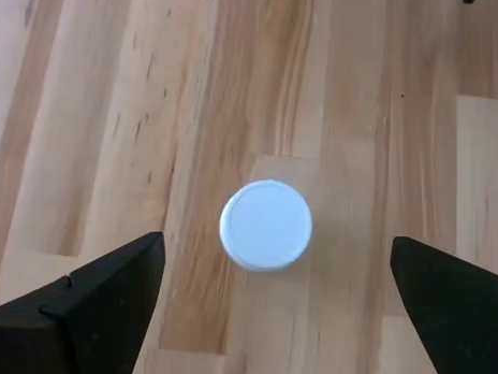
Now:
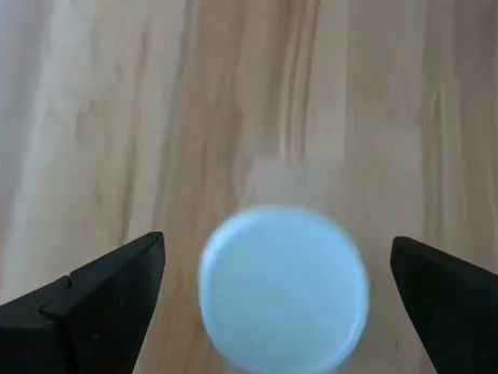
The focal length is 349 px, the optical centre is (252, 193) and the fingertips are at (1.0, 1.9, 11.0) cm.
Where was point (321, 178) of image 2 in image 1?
[303, 172]
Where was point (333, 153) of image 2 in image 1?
[312, 155]
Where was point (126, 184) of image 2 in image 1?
[169, 170]
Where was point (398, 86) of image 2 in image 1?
[360, 109]
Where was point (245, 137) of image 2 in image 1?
[251, 141]
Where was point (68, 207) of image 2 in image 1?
[129, 187]
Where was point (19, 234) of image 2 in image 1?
[95, 206]
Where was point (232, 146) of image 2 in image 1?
[242, 147]
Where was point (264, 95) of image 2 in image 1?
[265, 112]
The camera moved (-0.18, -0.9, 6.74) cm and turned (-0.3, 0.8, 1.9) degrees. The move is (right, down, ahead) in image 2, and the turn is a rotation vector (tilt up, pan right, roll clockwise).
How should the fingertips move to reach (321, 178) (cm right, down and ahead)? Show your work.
In image 1: (303, 172)
Lens distortion: small
Without the rotation = (303, 172) rotated by (0.3, -0.8, -1.9) degrees = (297, 169)
Shift in x = 297 − 321 = -24 px
Pixels from centre = 297 − 252 = 45 px
Depth = (focal length × move right − pixels from centre × move ahead) ÷ shift = (349 × (-0.18) − 45 × 6.74) ÷ (-24) = (-62.82 − 303.3) ÷ (-24) = -366.12 ÷ (-24) = 15.3 cm
Right of the camera = (x − centre x) × depth ÷ focal length = (321 − 252) × 15.3 ÷ 349 = 3.0 cm
Down from the camera = (y − centre y) × depth ÷ focal length = (178 − 193) × 15.3 ÷ 349 = -0.7 cm
From the fingertips = (right, down, depth) − fingertips = (3.0, -0.7, 15.3) − (1.0, 1.9, 11.0) = (2.0, -2.6, 4.3) cm
Would the fingertips close on that exact spot? no
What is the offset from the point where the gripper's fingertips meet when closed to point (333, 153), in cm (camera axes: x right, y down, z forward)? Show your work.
In image 1: (312, 155)
Lens distortion: small
Without the rotation = (312, 155) rotated by (0.3, -0.8, -1.9) degrees = (306, 151)
Shift in x = 306 − 333 = -27 px
Pixels from centre = 306 − 252 = 54 px
Depth = (focal length × move right − pixels from centre × move ahead) ÷ shift = (349 × (-0.18) − 54 × 6.74) ÷ (-27) = (-62.82 − 363.96) ÷ (-27) = -426.78 ÷ (-27) = 15.8 cm
Right of the camera = (x − centre x) × depth ÷ focal length = (333 − 252) × 15.8 ÷ 349 = 3.7 cm
Down from the camera = (y − centre y) × depth ÷ focal length = (153 − 193) × 15.8 ÷ 349 = -1.8 cm
From the fingertips = (right, down, depth) − fingertips = (3.7, -1.8, 15.8) − (1.0, 1.9, 11.0) = (2.7, -3.7, 4.8) cm
Would the fingertips close on that exact spot? no
